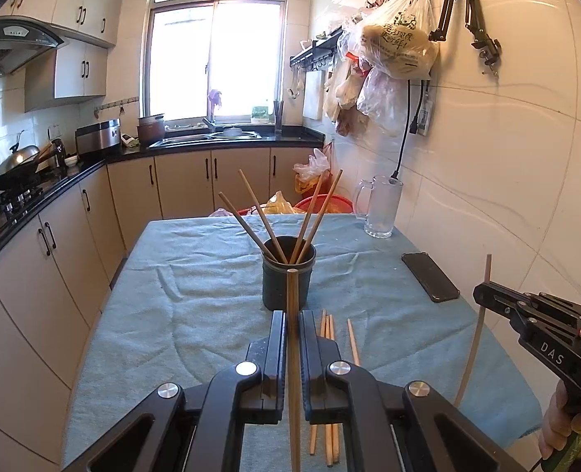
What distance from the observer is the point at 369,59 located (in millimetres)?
614

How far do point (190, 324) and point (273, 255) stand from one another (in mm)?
171

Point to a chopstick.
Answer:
[293, 374]

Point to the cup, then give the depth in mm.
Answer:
(275,284), 368 mm

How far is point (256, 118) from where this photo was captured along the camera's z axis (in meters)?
1.91

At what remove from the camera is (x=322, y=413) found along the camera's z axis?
0.209 ft

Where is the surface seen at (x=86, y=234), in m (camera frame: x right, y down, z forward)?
(-1.111, -0.029, 1.057)

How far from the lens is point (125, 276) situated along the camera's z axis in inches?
16.91

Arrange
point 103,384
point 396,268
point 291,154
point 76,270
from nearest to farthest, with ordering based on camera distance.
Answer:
1. point 103,384
2. point 396,268
3. point 76,270
4. point 291,154

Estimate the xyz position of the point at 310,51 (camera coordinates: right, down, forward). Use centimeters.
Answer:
(12.1, -114.3, 126.3)

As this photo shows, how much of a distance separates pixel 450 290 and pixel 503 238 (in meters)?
0.19

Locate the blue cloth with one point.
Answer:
[188,291]

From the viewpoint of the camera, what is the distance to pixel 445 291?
1.471 ft

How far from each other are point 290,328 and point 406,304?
15.11 inches

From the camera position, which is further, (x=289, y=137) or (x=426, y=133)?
(x=289, y=137)

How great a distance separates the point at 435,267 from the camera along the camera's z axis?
0.52 meters

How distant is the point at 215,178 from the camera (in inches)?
59.91

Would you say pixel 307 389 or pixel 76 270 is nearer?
pixel 307 389

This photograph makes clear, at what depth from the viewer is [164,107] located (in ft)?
5.71

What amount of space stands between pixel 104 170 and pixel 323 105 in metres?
1.41
